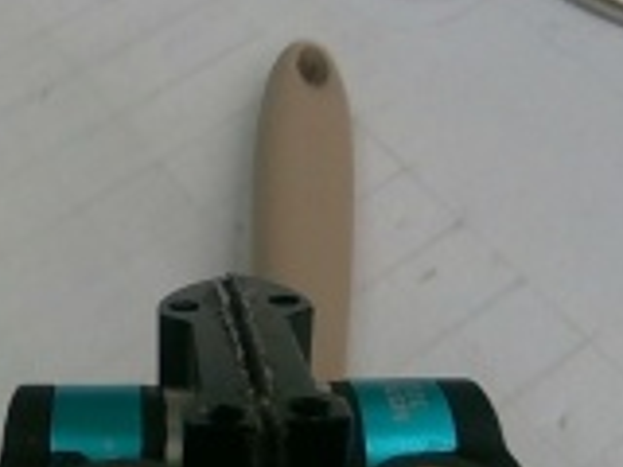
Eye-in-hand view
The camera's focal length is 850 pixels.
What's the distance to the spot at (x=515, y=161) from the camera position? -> Approx. 224 mm
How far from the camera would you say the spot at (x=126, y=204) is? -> Approx. 207 mm
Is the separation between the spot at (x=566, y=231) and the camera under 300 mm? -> Yes
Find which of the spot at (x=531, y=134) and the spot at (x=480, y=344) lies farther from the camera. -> The spot at (x=531, y=134)
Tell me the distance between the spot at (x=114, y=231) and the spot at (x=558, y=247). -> Approx. 103 mm
